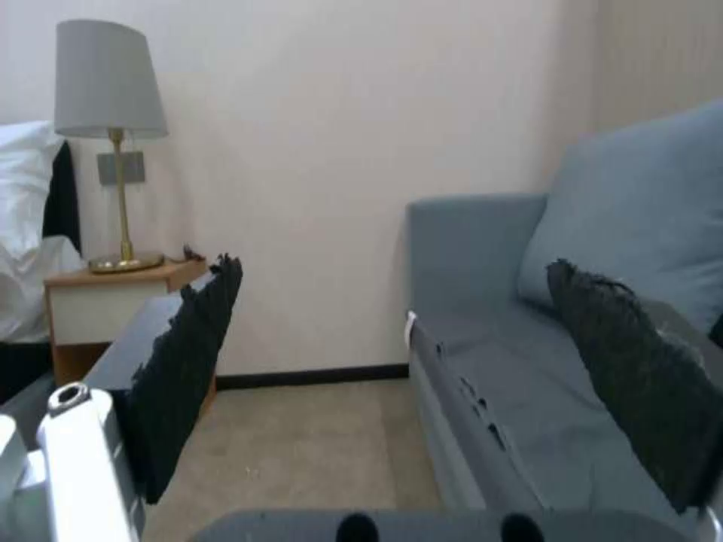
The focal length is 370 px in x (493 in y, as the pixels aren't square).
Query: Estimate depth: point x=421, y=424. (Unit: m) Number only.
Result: 1.199
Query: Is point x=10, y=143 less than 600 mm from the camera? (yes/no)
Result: no
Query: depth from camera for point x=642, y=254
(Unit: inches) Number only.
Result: 32.6
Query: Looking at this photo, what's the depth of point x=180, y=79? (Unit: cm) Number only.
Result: 142.8
